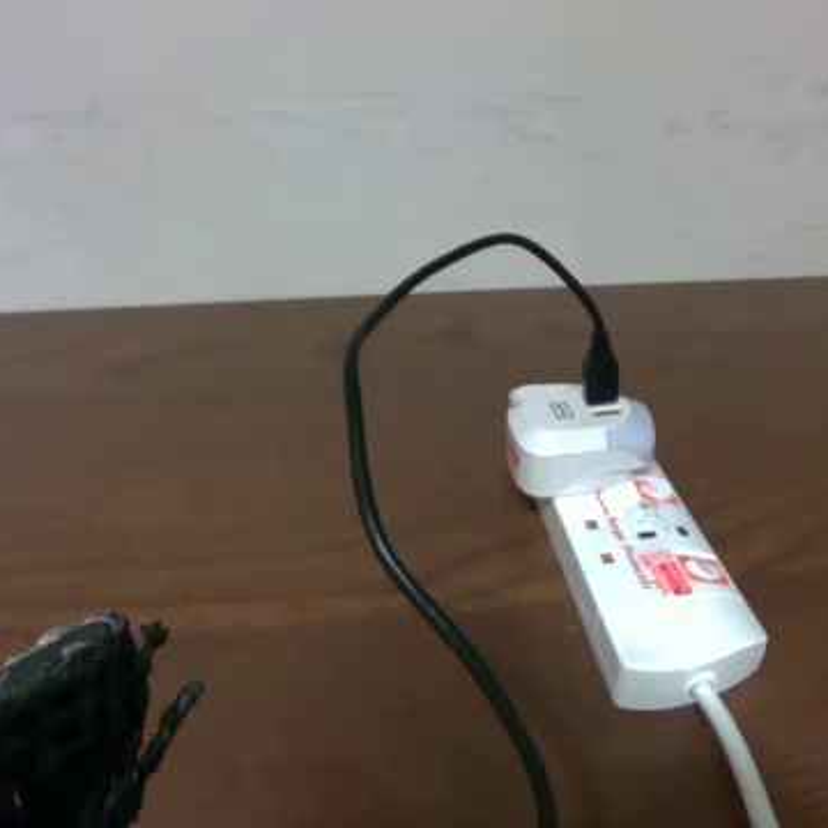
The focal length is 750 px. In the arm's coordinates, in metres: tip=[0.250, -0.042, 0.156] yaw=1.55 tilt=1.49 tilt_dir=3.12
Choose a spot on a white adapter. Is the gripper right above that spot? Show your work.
White adapter: at (583, 447)
Where the gripper would land: below the image
Offset right in the image ~ 0.038 m
Offset up in the image ~ 0.231 m
Image right, in the arm's axes = (cos(yaw), sin(yaw)) = (cos(1.55), sin(1.55)) = (0.021, 1.000)
Image up, in the arm's axes = (-sin(yaw), cos(yaw)) = (-1.000, 0.021)
Move = offset right * image right + offset up * image up = 0.038 * (0.021, 1.000) + 0.231 * (-1.000, 0.021) = (-0.230, 0.043) m
Goal = tip + move = (0.250, -0.042) + (-0.230, 0.043) = (0.020, 0.001) m
Length of the move = sqrt((-0.230)**2 + 0.043**2) = 0.234 m
Lined up (within 0.02 m)? 0.234 >= 0.02, so no
